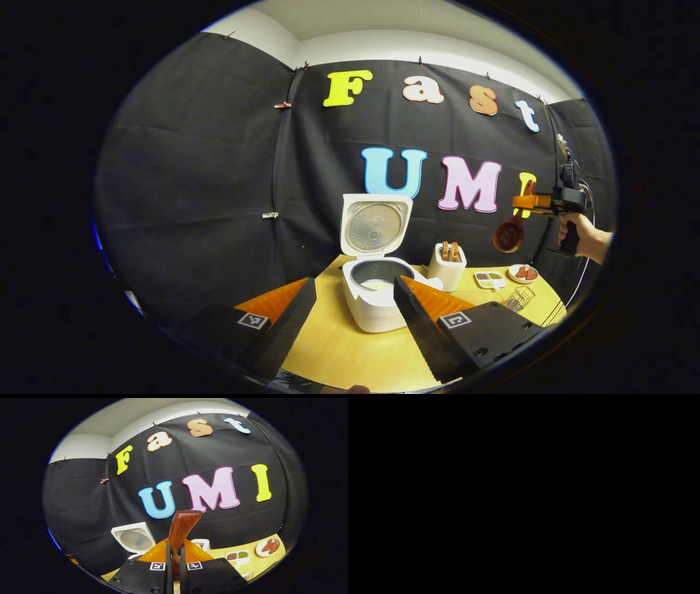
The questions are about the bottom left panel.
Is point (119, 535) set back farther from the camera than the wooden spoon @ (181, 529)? yes
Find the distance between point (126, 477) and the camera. 81.0 centimeters
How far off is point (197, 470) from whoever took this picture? 58.4 centimeters
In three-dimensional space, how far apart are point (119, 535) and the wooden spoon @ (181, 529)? 50.7 centimeters
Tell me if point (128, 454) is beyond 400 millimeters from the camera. yes
